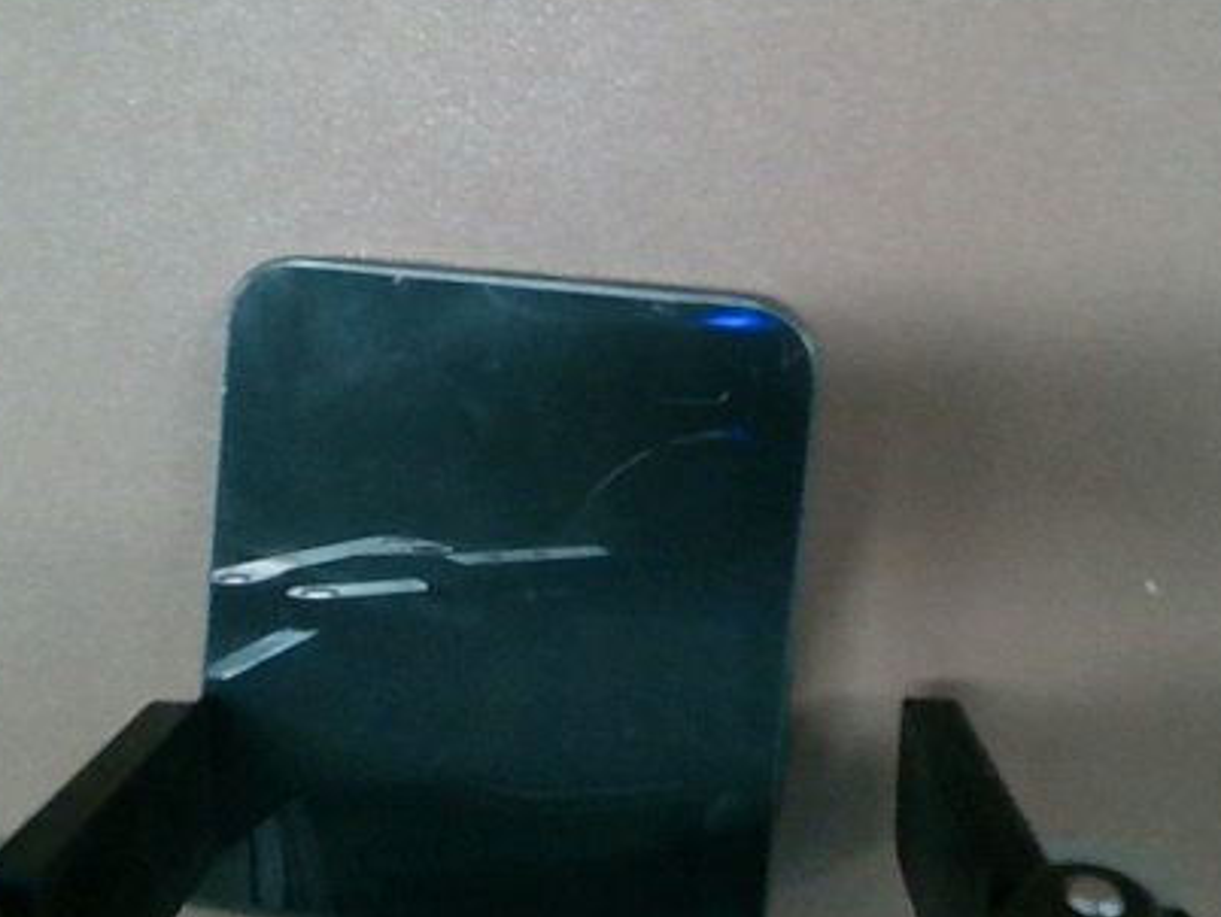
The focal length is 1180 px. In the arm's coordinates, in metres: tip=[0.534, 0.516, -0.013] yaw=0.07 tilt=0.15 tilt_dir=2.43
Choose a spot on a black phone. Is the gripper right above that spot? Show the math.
Black phone: pixel (517, 572)
Where the gripper would land: (565, 726)
Error right in the picture ≈ -0.002 m
Error up in the picture ≈ 0.027 m
Picture right, in the arm's axes = (cos(yaw), sin(yaw)) = (cos(0.07), sin(0.07)) = (0.998, 0.070)
Picture up, in the arm's axes = (-sin(yaw), cos(yaw)) = (-0.070, 0.998)
Move = error right * picture right + error up * picture up = -0.002 * (0.998, 0.070) + 0.027 * (-0.070, 0.998) = (-0.004, 0.027) m
Goal = tip + move = (0.534, 0.516) + (-0.004, 0.027) = (0.530, 0.543) m
Distance to move = sqrt((-0.004)^2 + 0.027^2) = 0.027 m
Lined up (within 0.02 m)? 0.027 >= 0.02, so no
